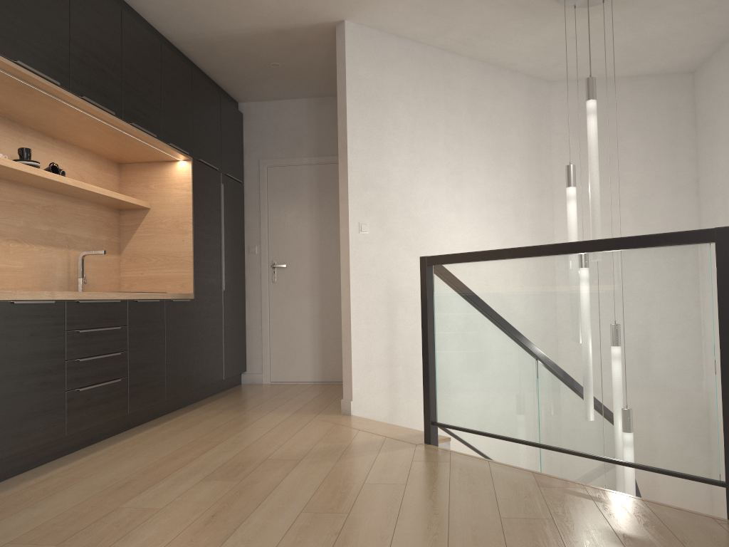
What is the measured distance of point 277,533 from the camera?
2121 millimetres

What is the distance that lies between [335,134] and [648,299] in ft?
13.3

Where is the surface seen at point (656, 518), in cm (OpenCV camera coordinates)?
(101, 85, 219)

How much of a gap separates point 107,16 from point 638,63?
13.6 feet

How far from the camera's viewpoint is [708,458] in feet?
7.32

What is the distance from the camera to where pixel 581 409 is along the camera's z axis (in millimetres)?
2643

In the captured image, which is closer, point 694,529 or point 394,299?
point 694,529

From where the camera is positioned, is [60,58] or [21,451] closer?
[21,451]

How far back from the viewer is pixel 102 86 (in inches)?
143

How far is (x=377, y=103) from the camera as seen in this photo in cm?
449

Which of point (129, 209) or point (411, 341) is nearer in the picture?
point (411, 341)

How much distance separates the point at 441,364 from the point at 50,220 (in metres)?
2.67

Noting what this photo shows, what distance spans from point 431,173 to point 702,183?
96.9 inches

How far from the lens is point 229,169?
5677mm

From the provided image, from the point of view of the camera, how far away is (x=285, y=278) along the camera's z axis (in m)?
5.98

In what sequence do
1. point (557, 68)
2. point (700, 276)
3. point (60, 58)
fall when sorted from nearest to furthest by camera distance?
point (700, 276), point (60, 58), point (557, 68)

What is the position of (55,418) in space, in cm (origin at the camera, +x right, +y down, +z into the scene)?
(-153, 72, 313)

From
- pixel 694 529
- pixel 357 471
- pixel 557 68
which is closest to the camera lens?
pixel 694 529

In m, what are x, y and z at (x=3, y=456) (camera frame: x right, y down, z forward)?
(-1.58, 0.80, 2.76)

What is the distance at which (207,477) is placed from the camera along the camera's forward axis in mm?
2812

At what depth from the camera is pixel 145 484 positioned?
272 centimetres

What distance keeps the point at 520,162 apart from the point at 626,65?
119 centimetres

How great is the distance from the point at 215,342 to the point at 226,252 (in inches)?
32.5
